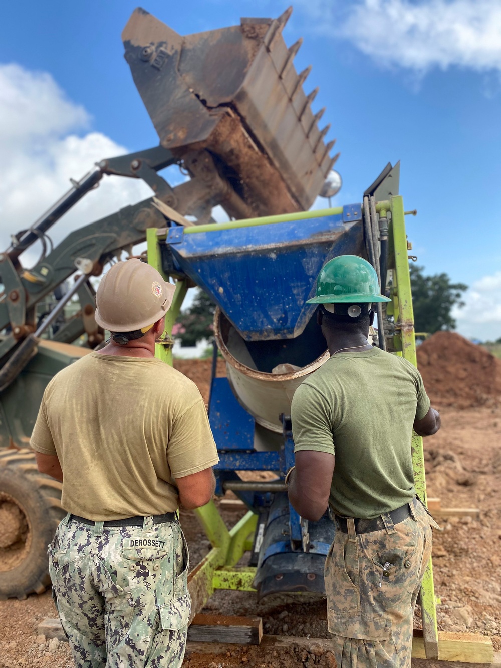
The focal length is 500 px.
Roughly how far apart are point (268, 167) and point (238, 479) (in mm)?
2781

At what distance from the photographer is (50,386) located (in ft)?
6.03

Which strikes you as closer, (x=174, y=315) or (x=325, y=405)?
(x=325, y=405)

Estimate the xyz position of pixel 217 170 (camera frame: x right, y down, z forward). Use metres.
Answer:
(-0.30, -1.45, 4.41)

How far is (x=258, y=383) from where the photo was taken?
9.65 feet

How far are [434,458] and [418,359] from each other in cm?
1065

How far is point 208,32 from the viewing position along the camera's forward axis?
421 centimetres

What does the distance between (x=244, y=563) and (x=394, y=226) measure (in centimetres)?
320

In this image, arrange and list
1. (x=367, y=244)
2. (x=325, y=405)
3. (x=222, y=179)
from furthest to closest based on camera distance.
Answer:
1. (x=222, y=179)
2. (x=367, y=244)
3. (x=325, y=405)

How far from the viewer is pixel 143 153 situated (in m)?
4.66

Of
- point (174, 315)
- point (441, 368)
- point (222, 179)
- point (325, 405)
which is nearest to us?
point (325, 405)

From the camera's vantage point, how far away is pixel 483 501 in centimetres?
576

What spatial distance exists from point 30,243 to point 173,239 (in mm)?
2774

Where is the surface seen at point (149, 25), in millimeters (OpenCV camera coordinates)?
(-887, -2710, 4363)

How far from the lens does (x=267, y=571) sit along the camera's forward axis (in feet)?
8.75

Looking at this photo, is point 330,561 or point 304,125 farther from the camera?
point 304,125

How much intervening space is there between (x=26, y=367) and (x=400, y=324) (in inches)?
140

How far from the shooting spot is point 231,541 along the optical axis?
381 cm

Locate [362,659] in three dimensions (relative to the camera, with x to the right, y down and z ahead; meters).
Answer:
(0.39, 1.14, 1.74)

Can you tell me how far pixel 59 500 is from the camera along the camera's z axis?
3.82 m

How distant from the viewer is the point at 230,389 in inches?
134

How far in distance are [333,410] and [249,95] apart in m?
3.24

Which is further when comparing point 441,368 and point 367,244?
point 441,368
